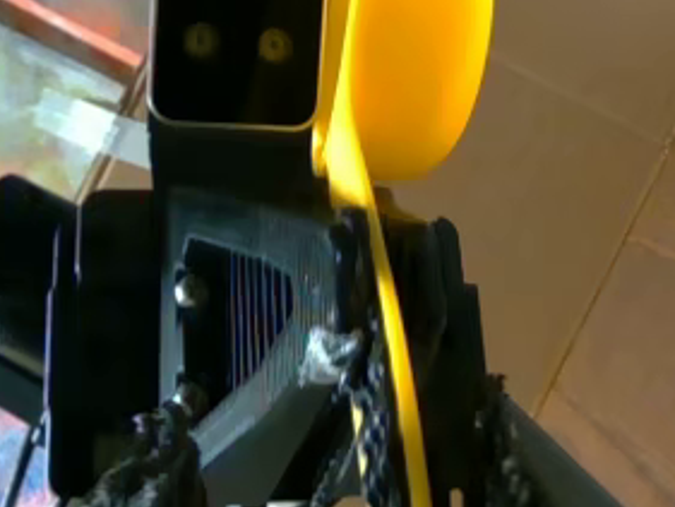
Question: Looking at this photo, what's the depth of the surface at (409, 150)? Measure in cm. Just the number.
Answer: 12.7

Question: Looking at this photo, what's the depth of the surface at (668, 195)? Measure in cm. Just the number.
Answer: 88.2

Question: Looking at this photo, what's the depth of the surface at (190, 30)? Measure in cm. Just the number.
Answer: 18.2

Question: Looking at this photo, what's the depth of the surface at (426, 133)? Measure in cm. Just the number.
Answer: 12.6

Question: Looking at this photo, what's the depth of the surface at (596, 42)? Measure in cm. Just the number.
Answer: 90.7

